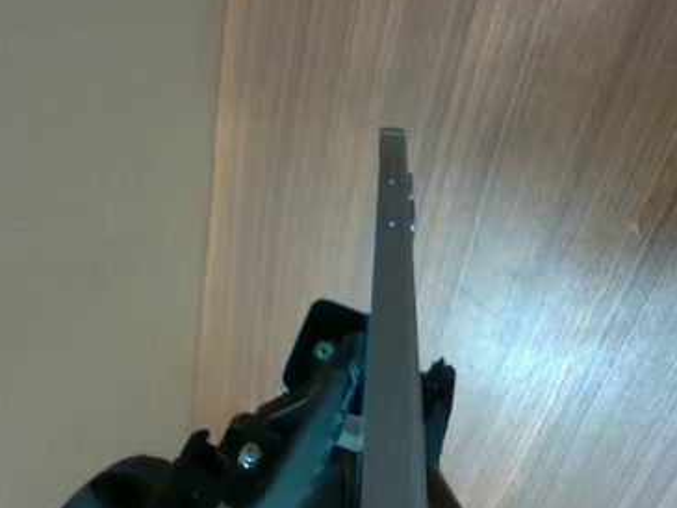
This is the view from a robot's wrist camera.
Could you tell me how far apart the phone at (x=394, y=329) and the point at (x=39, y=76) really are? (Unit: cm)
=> They're about 43.7 cm apart.
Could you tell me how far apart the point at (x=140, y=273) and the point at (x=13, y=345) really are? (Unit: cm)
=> They're about 12.7 cm apart.
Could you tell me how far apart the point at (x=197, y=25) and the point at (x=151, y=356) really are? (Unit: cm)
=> They're about 36.2 cm apart.
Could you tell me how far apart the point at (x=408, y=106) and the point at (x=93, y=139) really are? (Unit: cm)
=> They're about 26.0 cm apart.
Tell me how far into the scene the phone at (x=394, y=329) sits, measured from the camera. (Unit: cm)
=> Maybe 9.7 cm.
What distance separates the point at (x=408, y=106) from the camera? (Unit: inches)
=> Roughly 17.1 in.
